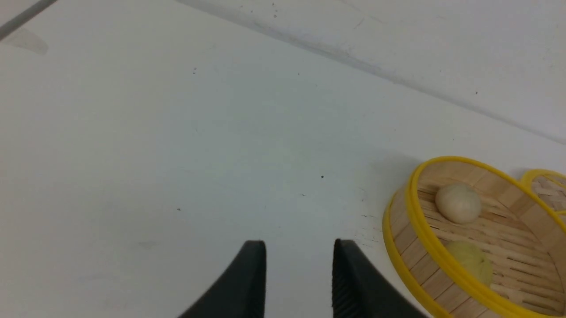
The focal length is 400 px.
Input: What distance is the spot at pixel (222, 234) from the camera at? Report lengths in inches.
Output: 15.1 inches, roughly.
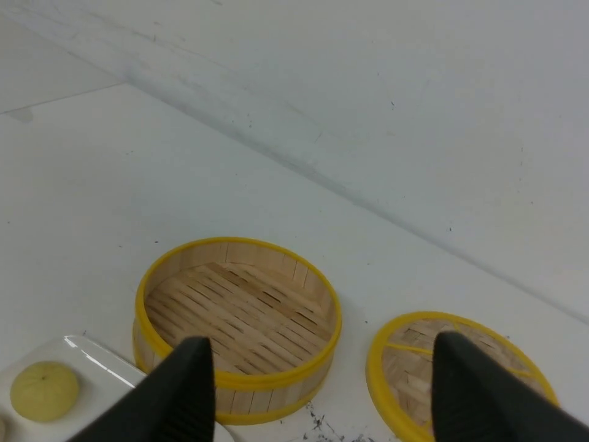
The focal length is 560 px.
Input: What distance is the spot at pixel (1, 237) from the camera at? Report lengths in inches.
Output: 27.7 inches, roughly.
